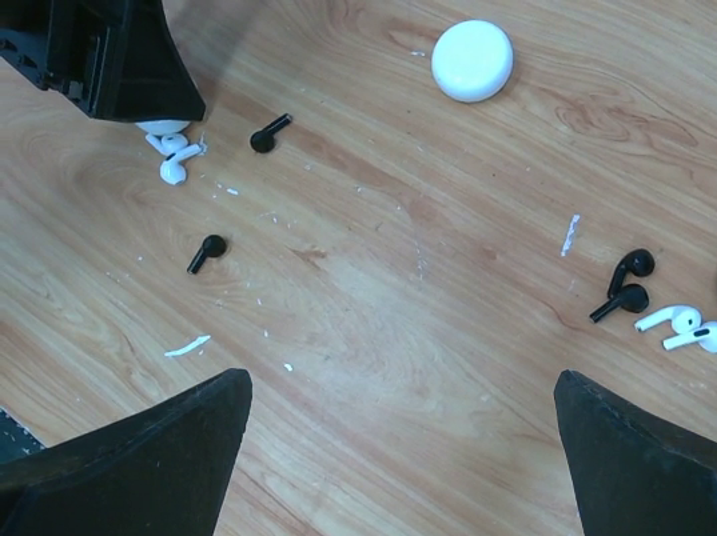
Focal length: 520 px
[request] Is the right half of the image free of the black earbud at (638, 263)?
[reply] no
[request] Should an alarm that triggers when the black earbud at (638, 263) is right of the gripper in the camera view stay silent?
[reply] no
